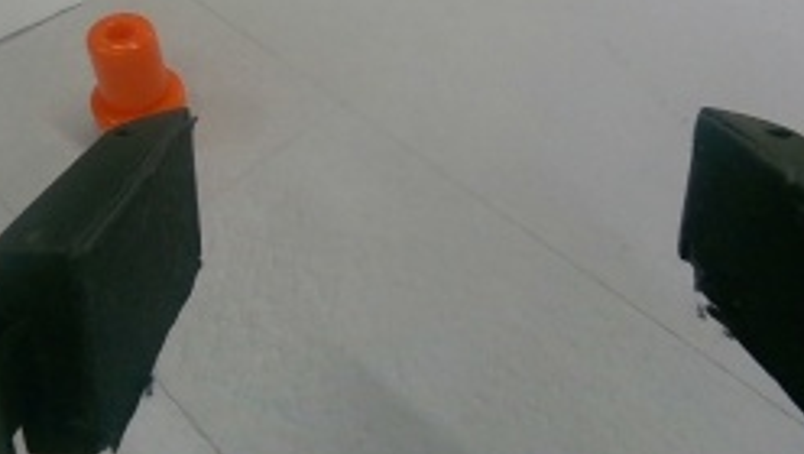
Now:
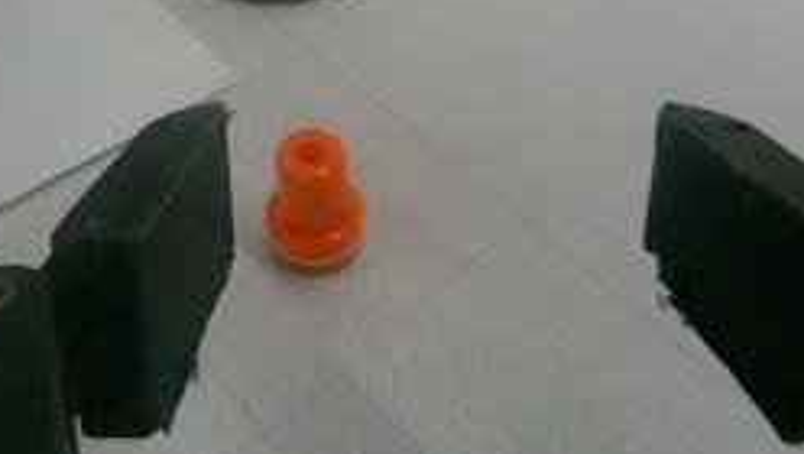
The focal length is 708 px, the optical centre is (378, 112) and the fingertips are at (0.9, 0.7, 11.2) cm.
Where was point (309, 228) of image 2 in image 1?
[131, 110]
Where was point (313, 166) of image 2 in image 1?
[120, 41]
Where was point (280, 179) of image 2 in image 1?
[94, 64]
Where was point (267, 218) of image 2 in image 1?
[92, 107]
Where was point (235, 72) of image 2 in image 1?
out of view
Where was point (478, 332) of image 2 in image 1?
[293, 197]
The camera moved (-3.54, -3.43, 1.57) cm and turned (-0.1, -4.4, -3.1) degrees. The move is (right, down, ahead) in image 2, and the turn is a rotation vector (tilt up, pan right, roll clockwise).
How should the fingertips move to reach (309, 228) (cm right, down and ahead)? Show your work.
In image 1: (131, 110)
Lens distortion: small
With the camera's turn undone = (131, 110) rotated by (0.1, 4.4, 3.1) degrees = (191, 97)
Shift in y = 97 - 228 = -131 px
Pixels from centre = 97 - 112 = -15 px
Depth = (focal length * move down - pixels from centre * move ahead) / shift = (708 * (-3.43) - (-15) * 1.57) / (-131) = (-2428.44 - (-23.55)) / (-131) = -2404.89 / (-131) = 18.4 cm
Right of the camera = (x - centre x) * depth / focal length = (309 - 378) * 18.4 / 708 = -1.8 cm
Down from the camera = (y - centre y) * depth / focal length = (228 - 112) * 18.4 / 708 = 3.0 cm
Offset = (right, down, depth) - fingertips = (-1.8, 3.0, 18.4) - (0.9, 0.7, 11.2) = (-2.7, 2.3, 7.2) cm
Between the fingers? no
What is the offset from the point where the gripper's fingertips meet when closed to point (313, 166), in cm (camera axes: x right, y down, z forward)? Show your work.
In image 1: (120, 41)
Lens distortion: small
With the camera's turn undone = (120, 41) rotated by (0.1, 4.4, 3.1) degrees = (184, 29)
Shift in y = 29 - 166 = -137 px
Pixels from centre = 29 - 112 = -83 px
Depth = (focal length * move down - pixels from centre * move ahead) / shift = (708 * (-3.43) - (-83) * 1.57) / (-137) = (-2428.44 - (-130.31)) / (-137) = -2298.13 / (-137) = 16.8 cm
Right of the camera = (x - centre x) * depth / focal length = (313 - 378) * 16.8 / 708 = -1.5 cm
Down from the camera = (y - centre y) * depth / focal length = (166 - 112) * 16.8 / 708 = 1.3 cm
Offset = (right, down, depth) - fingertips = (-1.5, 1.3, 16.8) - (0.9, 0.7, 11.2) = (-2.4, 0.6, 5.6) cm
Between the fingers? no
